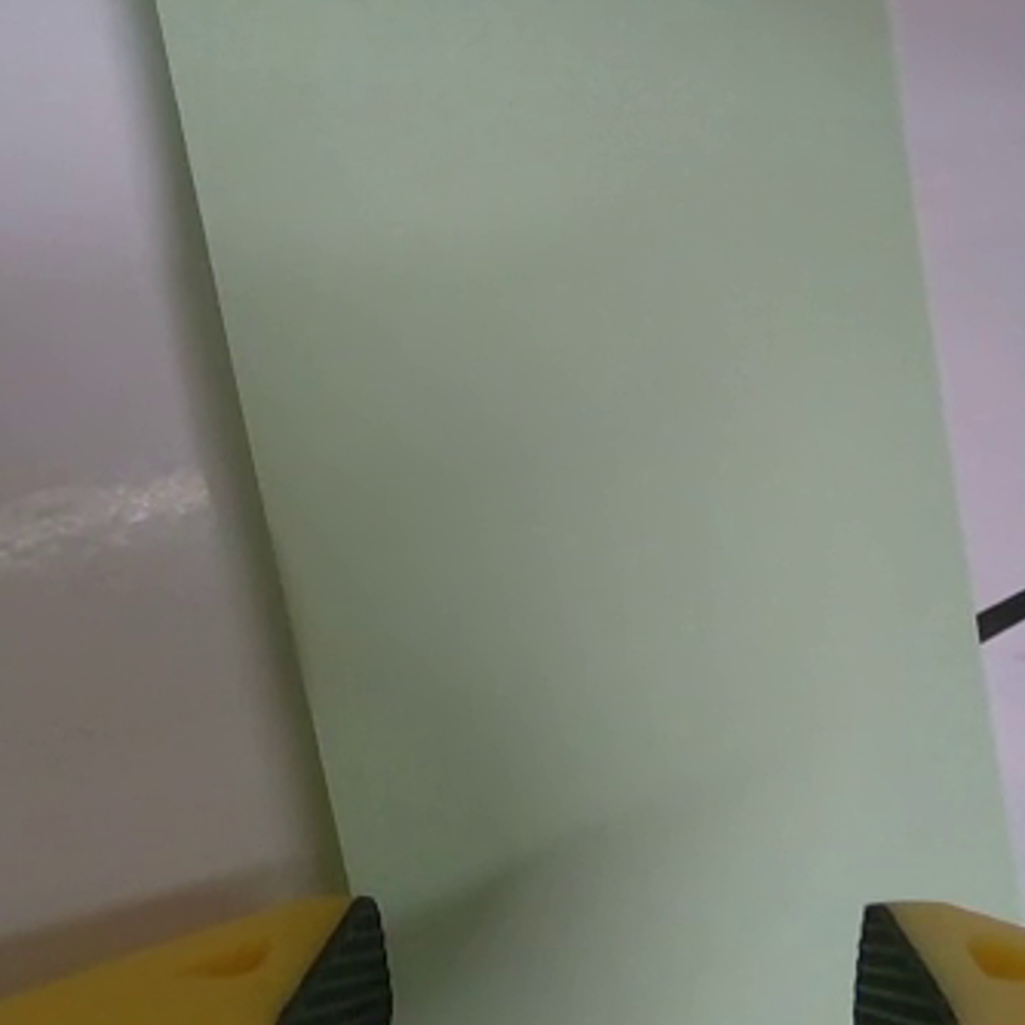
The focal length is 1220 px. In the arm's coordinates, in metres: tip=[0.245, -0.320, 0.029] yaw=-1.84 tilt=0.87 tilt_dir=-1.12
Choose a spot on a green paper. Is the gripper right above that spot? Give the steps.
Green paper: at (532, 38)
Where the gripper would land: (475, 906)
Offset right in the picture ≈ 0.005 m
Offset up in the picture ≈ 0.081 m
Picture right, in the arm's axes = (cos(yaw), sin(yaw)) = (cos(-1.84), sin(-1.84)) = (-0.266, -0.964)
Picture up, in the arm's axes = (-sin(yaw), cos(yaw)) = (0.964, -0.266)
Move = offset right × picture right + offset up × picture up = 0.005 × (-0.266, -0.964) + 0.081 × (0.964, -0.266) = (0.077, -0.026) m
Target = tip + move = (0.245, -0.320) + (0.077, -0.026) = (0.322, -0.346) m
Distance to move = √(0.077² + (-0.026)²) = 0.081 m
Lined up (within 0.02 m)? 0.081 ≥ 0.02, so no
